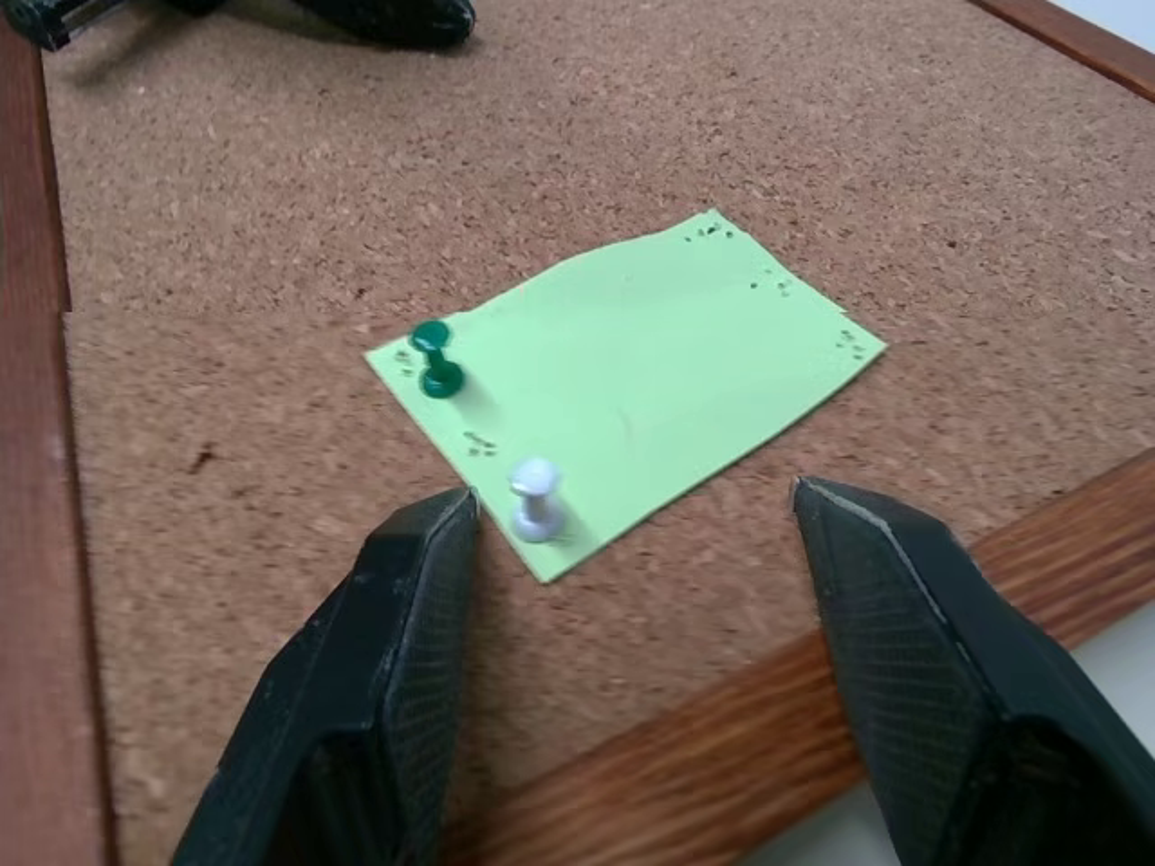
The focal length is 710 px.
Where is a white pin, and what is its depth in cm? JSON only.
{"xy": [538, 518], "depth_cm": 10.3}
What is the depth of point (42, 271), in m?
0.136
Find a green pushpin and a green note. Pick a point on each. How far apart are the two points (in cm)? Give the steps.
Green pushpin: at (443, 377), depth ≈ 12.0 cm
Green note: at (639, 365), depth ≈ 12.6 cm
Difference across the image ≈ 3.4 cm
Depth difference = 12.6 - 12.0 = 0.6 cm
Straight-line distance = sqrt(difference across the image^2 + depth difference^2) = sqrt(3.4^2 + 0.6^2) = 3.5 cm
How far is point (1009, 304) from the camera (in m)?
0.139
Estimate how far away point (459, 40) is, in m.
0.190
